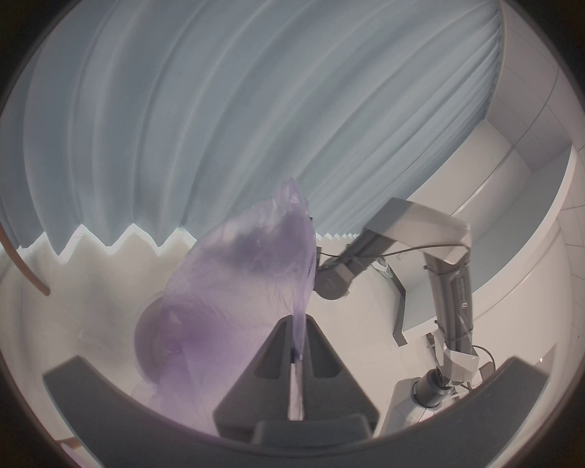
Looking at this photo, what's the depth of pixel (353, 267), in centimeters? 20.9 cm
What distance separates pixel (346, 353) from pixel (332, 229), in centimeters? 95.1 cm
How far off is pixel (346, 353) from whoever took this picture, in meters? 0.712 m
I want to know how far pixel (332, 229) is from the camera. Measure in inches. 53.3 in
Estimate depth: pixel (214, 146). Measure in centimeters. 36.6 cm
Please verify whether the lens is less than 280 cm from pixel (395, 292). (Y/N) Y
